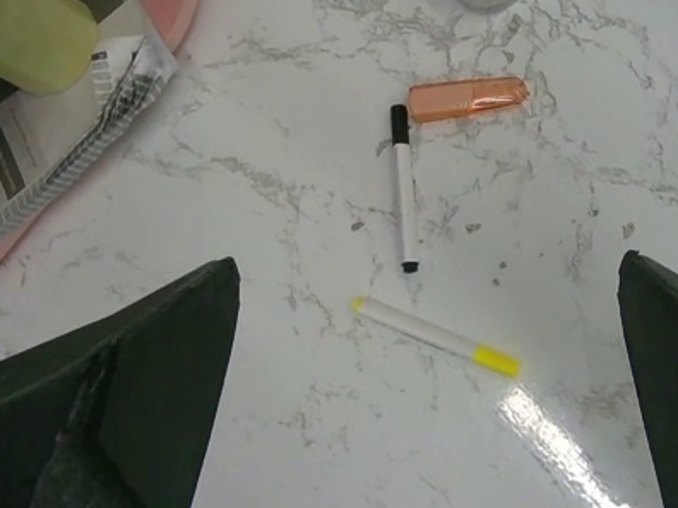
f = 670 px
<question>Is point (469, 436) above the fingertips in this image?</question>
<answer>No.</answer>
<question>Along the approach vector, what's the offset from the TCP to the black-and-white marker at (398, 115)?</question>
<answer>About 272 mm.</answer>
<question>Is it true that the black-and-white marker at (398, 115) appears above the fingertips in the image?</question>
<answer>Yes.</answer>
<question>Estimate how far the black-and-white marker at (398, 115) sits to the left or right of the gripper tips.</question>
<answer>Left: 23 mm.</answer>
